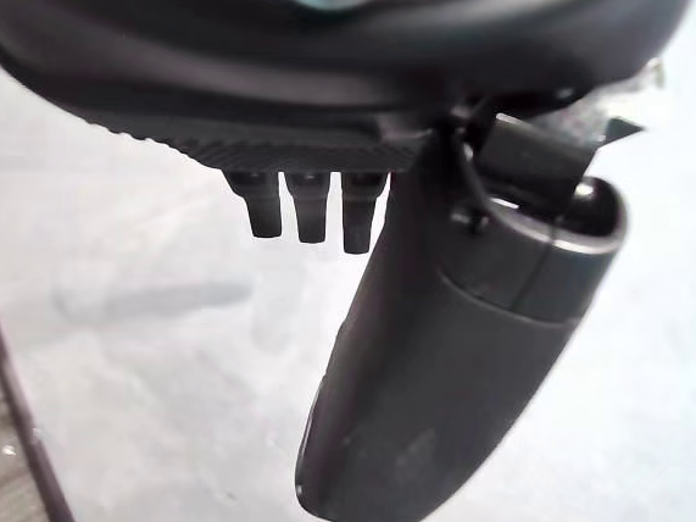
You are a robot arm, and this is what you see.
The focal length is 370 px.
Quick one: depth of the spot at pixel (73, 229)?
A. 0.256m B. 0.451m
B.
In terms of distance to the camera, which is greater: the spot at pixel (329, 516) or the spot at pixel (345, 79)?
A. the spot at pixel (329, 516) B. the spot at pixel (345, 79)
A.
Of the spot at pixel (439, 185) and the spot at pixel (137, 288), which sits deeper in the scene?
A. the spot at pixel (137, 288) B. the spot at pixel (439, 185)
A.
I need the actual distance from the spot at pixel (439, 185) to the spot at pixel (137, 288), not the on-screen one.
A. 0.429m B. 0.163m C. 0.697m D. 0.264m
A.
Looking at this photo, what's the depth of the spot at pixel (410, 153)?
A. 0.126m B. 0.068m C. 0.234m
B.
